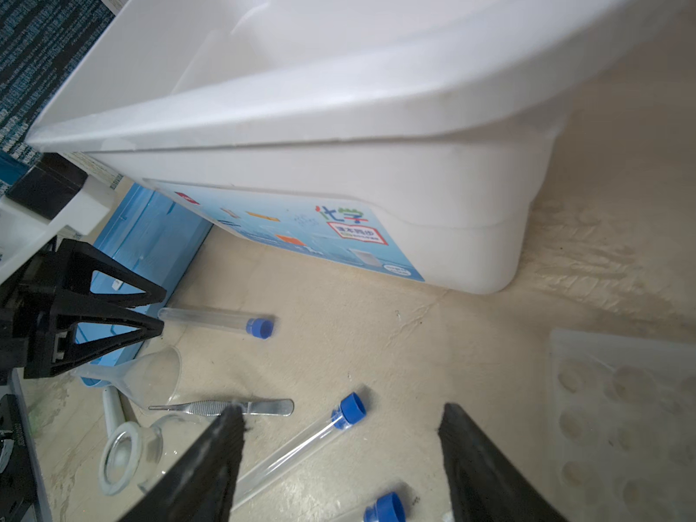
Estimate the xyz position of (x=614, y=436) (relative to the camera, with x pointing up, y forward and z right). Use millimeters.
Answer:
(-77, 142, 125)

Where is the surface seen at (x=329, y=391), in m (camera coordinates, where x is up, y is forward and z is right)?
(-0.088, 0.214, -0.013)

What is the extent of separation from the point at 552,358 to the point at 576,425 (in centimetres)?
3.1

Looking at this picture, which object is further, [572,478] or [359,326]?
[359,326]

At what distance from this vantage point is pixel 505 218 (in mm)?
102

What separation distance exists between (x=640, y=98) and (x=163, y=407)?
0.444 m

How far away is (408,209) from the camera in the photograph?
10.2 centimetres

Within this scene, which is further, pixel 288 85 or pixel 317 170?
pixel 317 170

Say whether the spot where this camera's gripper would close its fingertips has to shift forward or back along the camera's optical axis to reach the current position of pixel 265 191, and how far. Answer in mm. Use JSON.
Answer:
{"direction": "forward", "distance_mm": 43}

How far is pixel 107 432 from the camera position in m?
0.302

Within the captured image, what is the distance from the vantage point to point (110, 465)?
17.5cm

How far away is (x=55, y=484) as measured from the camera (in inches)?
12.06

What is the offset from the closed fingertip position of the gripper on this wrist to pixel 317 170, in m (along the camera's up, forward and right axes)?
(0.078, 0.003, -0.008)

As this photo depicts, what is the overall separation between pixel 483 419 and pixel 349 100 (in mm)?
177

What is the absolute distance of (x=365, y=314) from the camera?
0.224 m

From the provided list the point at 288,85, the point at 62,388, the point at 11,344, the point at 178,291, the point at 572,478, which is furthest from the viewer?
the point at 62,388

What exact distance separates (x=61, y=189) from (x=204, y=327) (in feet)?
0.524

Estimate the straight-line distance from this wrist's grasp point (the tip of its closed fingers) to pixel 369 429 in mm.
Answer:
112

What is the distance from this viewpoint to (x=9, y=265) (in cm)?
18.8

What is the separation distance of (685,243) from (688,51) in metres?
0.134

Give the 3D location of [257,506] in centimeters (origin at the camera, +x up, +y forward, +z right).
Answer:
(-15.9, 20.5, -6.3)

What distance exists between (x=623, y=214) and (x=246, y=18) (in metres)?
0.346

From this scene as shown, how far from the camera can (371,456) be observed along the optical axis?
186mm

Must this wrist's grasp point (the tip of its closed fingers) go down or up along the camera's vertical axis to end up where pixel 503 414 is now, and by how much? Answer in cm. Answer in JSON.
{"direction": "down", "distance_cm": 3.0}

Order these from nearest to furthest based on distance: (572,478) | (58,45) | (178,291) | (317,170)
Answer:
1. (317,170)
2. (572,478)
3. (178,291)
4. (58,45)

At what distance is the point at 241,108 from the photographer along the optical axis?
0.229 ft

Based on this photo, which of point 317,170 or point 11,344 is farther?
point 11,344
